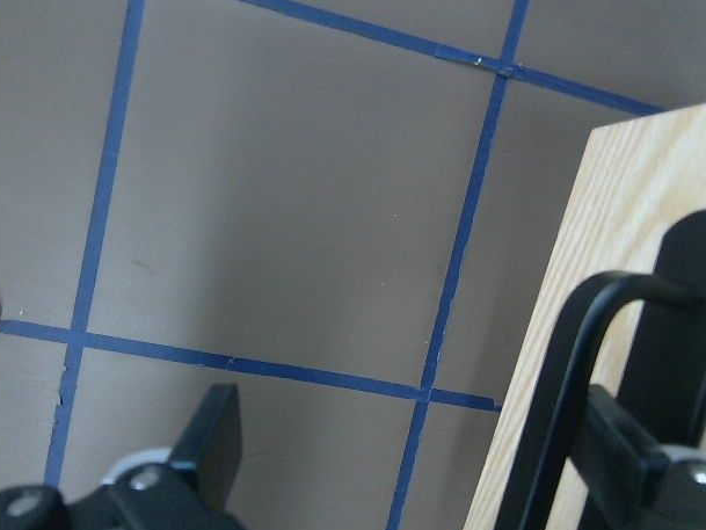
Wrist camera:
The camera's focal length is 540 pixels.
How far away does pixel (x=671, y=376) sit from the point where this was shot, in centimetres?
It's about 14.0 cm away.
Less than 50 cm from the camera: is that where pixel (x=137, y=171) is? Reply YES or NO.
YES
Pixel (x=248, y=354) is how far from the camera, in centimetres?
It's 37.0 cm away.
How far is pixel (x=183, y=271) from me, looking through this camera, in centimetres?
Pixel (x=183, y=271) sits about 35.8 cm away.
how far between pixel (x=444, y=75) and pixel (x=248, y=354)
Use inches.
Approximately 9.1 in.
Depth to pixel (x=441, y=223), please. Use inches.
About 14.8 in.
